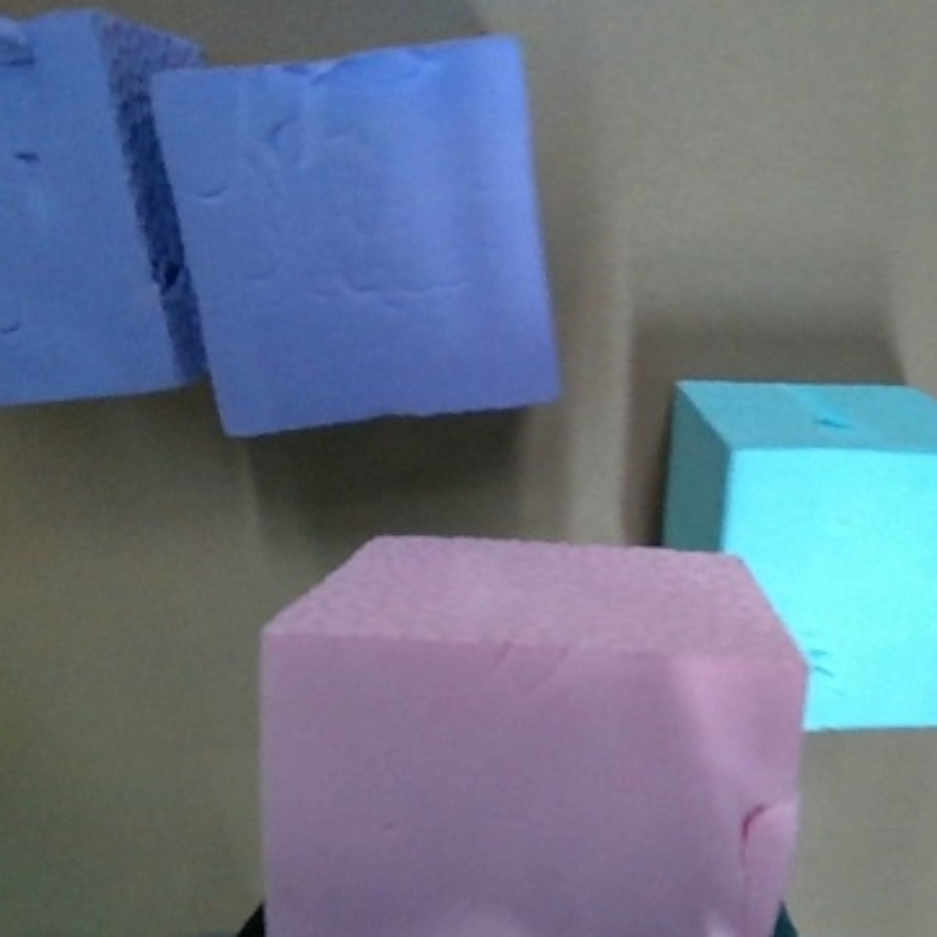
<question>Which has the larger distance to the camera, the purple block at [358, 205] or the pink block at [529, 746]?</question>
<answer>Probably the purple block.</answer>
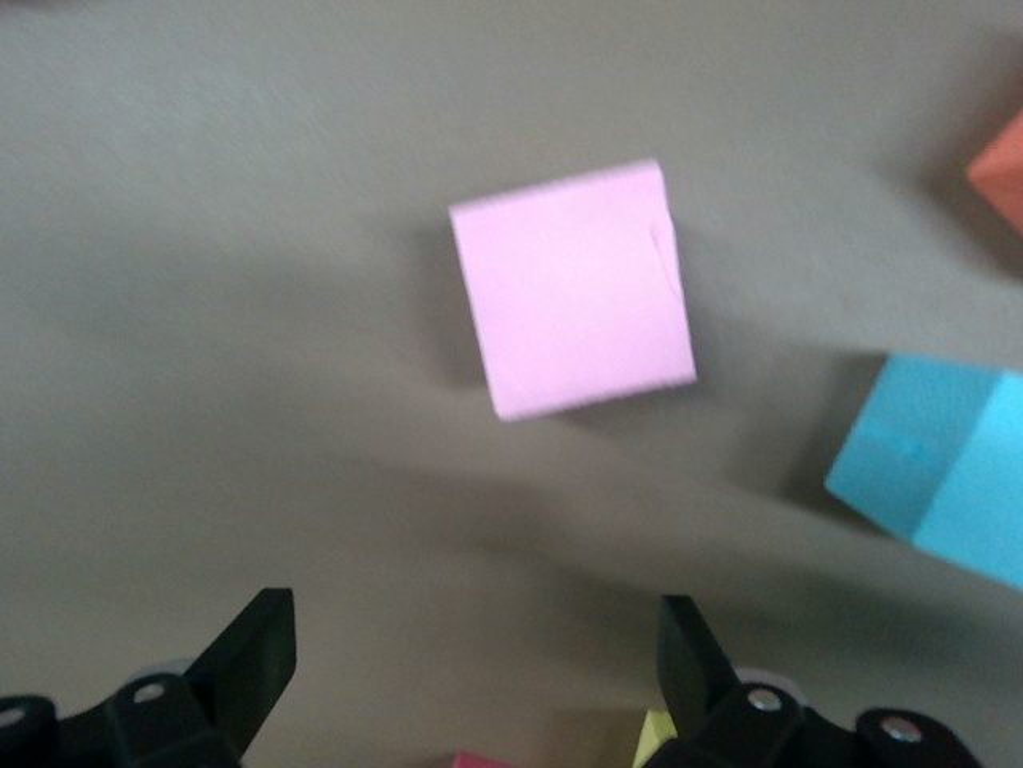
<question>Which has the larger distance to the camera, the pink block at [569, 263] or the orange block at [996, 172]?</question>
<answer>Probably the orange block.</answer>
